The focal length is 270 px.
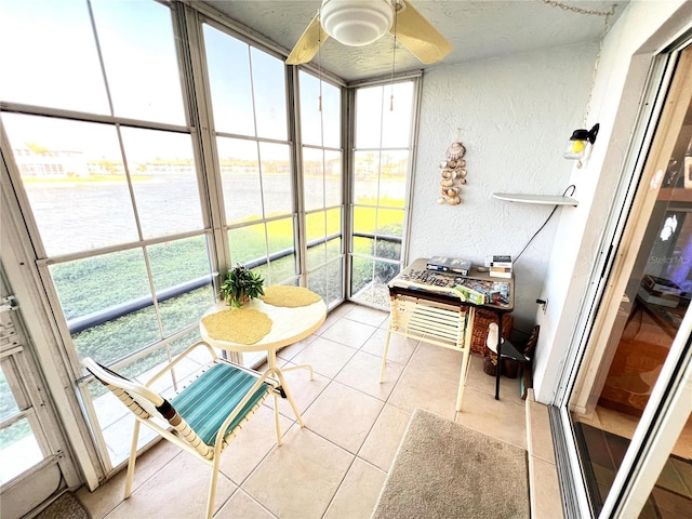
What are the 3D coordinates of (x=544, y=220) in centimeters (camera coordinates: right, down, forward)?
(163, -33, 220)

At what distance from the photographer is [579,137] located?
1.58 meters

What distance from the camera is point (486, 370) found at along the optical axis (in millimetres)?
2209

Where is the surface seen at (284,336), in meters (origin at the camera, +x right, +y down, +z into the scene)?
(-0.32, 0.41, 1.40)

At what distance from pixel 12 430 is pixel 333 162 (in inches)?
107

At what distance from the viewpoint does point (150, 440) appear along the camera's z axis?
1591mm

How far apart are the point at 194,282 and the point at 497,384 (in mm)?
2193

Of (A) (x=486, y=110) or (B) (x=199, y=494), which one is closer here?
(B) (x=199, y=494)

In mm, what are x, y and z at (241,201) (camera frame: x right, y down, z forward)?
(-734, -407, 1877)

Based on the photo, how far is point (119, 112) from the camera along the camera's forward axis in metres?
1.25

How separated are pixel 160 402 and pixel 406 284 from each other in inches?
58.8

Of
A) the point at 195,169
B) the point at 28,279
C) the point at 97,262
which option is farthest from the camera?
the point at 195,169

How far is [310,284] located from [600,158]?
2314 millimetres

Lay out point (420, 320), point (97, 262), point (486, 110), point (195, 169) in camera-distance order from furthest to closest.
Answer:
point (486, 110)
point (420, 320)
point (195, 169)
point (97, 262)

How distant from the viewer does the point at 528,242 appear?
7.55 ft

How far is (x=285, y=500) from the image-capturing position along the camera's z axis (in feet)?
4.38

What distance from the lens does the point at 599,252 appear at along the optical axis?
1425 mm

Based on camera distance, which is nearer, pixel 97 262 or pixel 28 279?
pixel 28 279

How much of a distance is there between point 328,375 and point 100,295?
1.57m

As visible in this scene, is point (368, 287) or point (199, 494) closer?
point (199, 494)

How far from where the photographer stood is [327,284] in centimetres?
304

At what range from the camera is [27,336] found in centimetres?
111

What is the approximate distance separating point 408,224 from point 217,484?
246 centimetres
